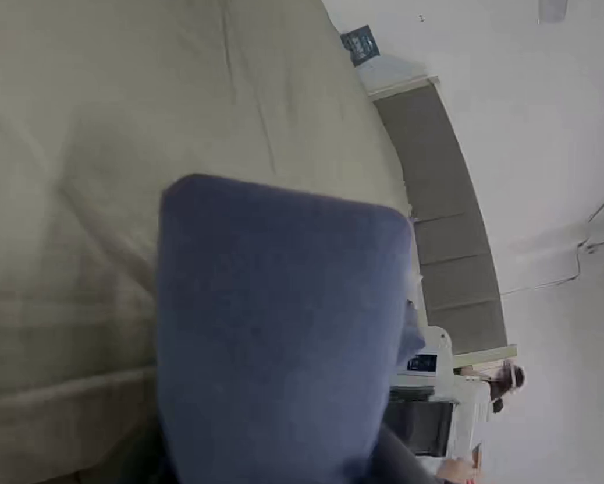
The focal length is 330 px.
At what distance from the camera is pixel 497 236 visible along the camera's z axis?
3713 mm

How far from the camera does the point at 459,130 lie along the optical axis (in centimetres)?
178.9

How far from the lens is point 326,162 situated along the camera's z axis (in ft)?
1.088

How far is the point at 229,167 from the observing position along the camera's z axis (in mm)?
156

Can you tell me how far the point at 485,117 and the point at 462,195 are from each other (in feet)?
2.979

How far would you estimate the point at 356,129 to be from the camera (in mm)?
620

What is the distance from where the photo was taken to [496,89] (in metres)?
1.459

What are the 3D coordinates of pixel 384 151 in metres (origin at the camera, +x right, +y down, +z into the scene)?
(0.271, -0.293, 1.029)

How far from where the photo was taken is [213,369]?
0.060 metres

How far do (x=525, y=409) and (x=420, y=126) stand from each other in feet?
12.873

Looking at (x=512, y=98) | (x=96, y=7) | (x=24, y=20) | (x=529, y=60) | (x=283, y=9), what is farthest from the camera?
(x=512, y=98)

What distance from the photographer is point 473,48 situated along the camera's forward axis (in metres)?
1.211

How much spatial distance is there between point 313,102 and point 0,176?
33.2 cm

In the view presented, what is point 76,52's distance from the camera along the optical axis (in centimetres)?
7.8

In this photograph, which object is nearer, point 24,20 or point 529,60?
point 24,20

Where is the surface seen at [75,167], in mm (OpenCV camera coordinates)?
(-63, -22, 77)

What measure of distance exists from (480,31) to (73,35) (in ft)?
5.200

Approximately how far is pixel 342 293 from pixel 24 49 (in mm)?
106

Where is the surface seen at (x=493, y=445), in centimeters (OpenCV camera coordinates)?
(243.8, 244.1, 314.4)

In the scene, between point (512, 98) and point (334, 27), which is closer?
point (334, 27)

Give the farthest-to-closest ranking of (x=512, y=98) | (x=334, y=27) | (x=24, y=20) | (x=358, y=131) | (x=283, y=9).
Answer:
(x=512, y=98) > (x=334, y=27) > (x=358, y=131) > (x=283, y=9) > (x=24, y=20)

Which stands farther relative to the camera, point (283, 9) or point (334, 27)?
point (334, 27)
